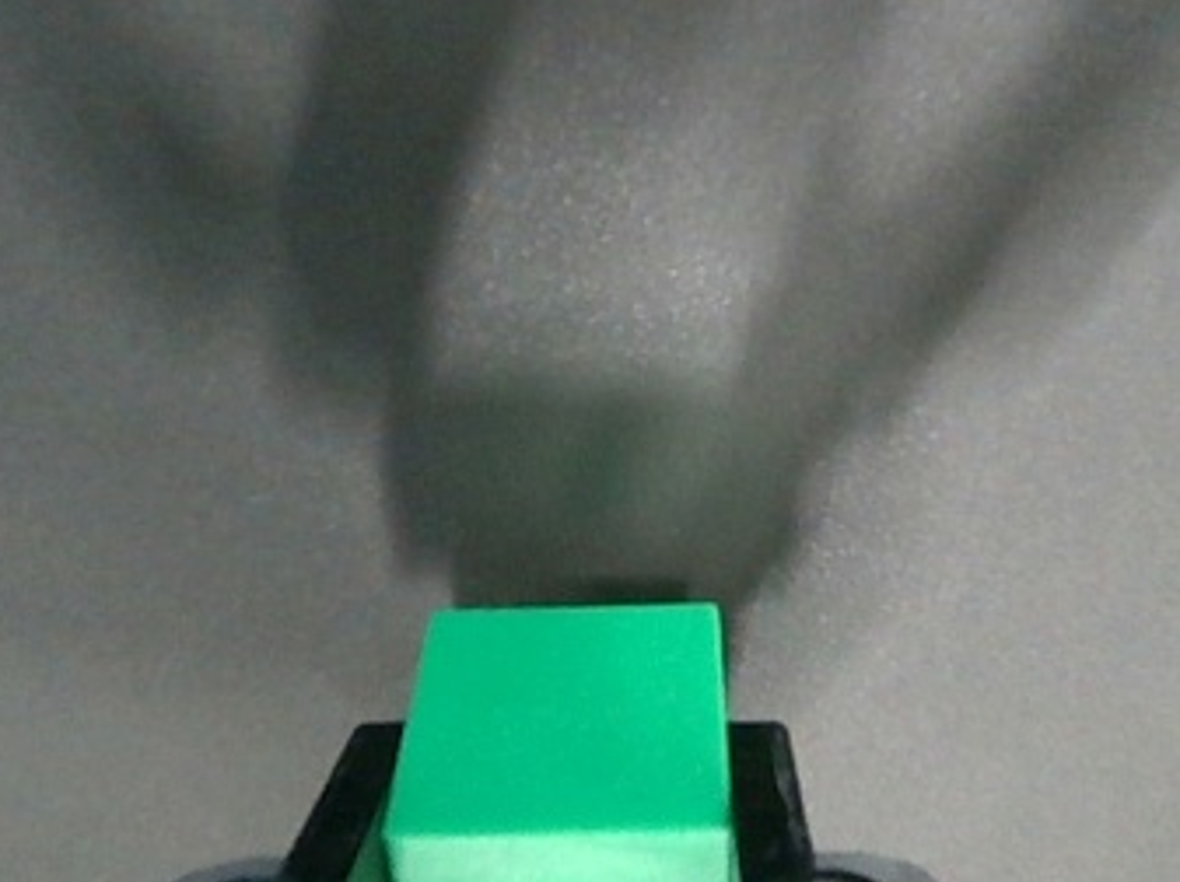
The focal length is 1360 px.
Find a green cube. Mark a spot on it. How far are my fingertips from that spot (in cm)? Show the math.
Where the fingertips would meet: at (573, 860), depth: about 16.4 cm
Green cube: at (558, 831), depth: about 13.4 cm
Forward = object depth - fingertip depth = 13.4 - 16.4 = -3.0 cm
Right of the fingertips: about 0.0 cm
Down from the fingertips: about -1.4 cm
Total distance = sqrt(forward^2 + right^2 + down^2) = sqrt((-3.0)^2 + 0.0^2 + (-1.4)^2) = 3.3 cm
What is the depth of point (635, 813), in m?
0.136
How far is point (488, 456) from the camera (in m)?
0.166
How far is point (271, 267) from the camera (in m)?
0.153
